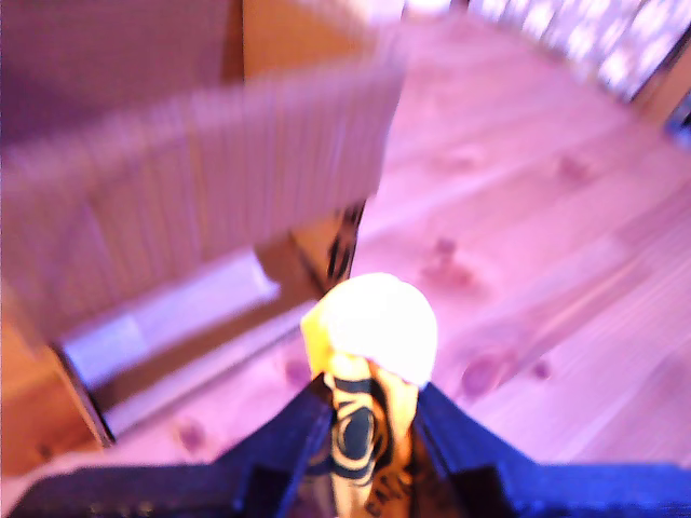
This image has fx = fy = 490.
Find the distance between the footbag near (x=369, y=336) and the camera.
9.6 cm.

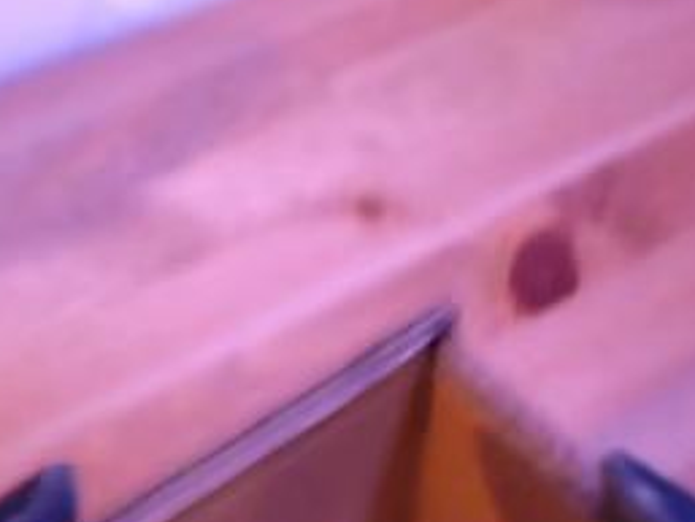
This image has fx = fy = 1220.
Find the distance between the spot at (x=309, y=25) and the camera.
55.9 cm.

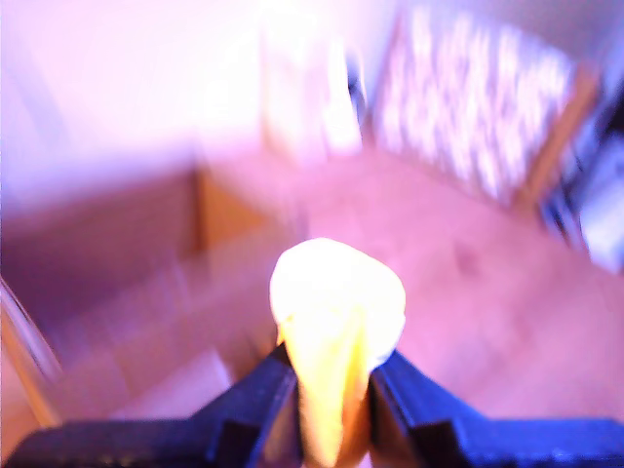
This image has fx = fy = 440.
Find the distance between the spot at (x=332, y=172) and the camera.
62.7 cm.

